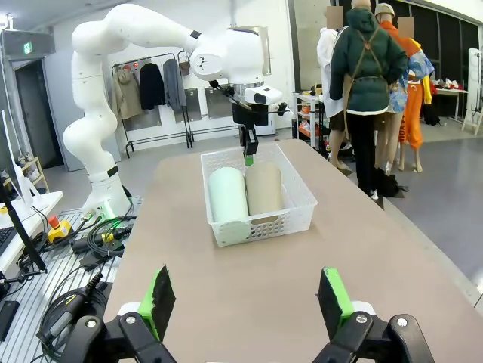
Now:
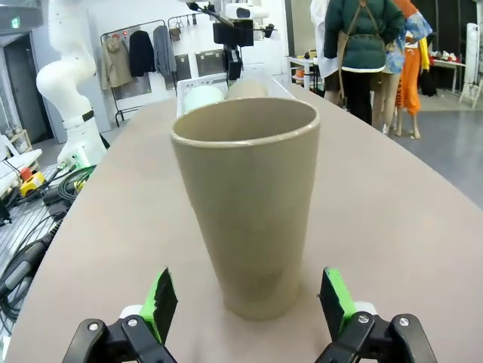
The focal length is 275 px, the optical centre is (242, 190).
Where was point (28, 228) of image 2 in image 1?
[59, 275]
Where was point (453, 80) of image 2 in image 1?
[455, 107]
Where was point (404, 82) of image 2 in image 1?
[407, 117]
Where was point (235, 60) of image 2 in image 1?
[252, 140]
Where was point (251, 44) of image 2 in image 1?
[266, 123]
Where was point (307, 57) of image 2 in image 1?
[313, 93]
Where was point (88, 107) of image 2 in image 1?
[112, 163]
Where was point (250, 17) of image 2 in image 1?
[266, 103]
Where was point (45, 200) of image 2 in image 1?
[74, 249]
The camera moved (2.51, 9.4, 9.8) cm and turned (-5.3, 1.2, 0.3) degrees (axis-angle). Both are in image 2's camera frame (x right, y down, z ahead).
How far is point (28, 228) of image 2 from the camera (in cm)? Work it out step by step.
Same point in image 1: (59, 275)
Lens distortion: too large to triangulate
Estimated depth: about 59.8 cm
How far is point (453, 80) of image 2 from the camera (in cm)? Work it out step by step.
Same point in image 1: (455, 107)
Lens distortion: too large to triangulate
Estimated depth: about 381.8 cm
